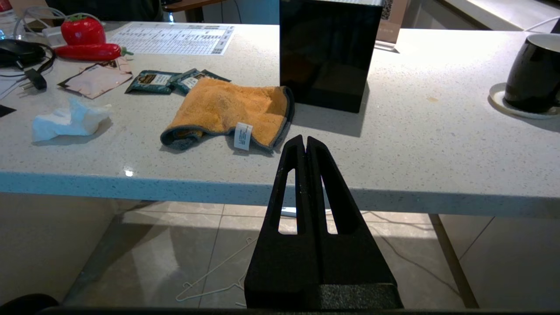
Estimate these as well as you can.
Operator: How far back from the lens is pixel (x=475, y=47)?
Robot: 62.8 cm
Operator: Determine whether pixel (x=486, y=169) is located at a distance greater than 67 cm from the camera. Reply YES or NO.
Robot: NO
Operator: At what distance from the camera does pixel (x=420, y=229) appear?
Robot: 132.3 cm
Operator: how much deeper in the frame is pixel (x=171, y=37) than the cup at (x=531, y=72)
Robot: 25.1 cm
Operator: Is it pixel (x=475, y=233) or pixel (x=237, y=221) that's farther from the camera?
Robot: pixel (x=237, y=221)
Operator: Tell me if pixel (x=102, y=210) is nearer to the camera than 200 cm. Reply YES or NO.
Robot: YES
